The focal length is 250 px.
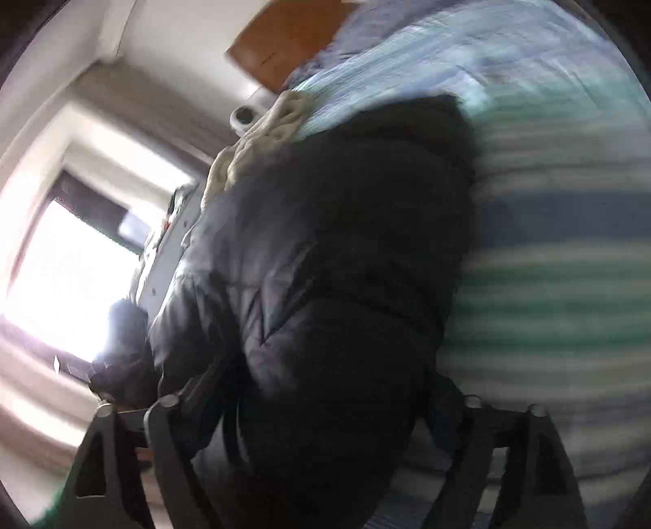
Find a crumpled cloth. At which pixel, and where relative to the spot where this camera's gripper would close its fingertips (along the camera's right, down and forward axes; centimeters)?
(260, 138), offset (-16.9, -43.8, 47.8)

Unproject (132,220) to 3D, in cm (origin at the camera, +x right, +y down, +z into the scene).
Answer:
(-207.6, -67.6, 215.0)

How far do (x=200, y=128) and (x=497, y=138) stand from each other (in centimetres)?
229.4

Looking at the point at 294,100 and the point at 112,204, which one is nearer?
the point at 294,100

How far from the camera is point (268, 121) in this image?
619 mm

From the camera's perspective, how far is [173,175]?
1.86 metres

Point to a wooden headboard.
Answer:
(284, 36)

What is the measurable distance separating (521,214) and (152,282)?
2072mm

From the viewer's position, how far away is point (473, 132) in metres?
0.17

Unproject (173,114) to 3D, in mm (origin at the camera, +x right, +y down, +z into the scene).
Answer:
(-1256, -1427, 1516)

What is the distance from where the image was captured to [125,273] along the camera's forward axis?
212.1 centimetres

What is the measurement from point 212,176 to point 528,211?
74.5 centimetres

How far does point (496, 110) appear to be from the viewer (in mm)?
157

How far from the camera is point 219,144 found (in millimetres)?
1834

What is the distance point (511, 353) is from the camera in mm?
96

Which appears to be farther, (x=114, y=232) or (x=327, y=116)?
(x=114, y=232)

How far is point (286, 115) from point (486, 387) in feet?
2.55

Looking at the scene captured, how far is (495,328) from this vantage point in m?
0.11

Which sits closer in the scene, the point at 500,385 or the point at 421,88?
the point at 500,385
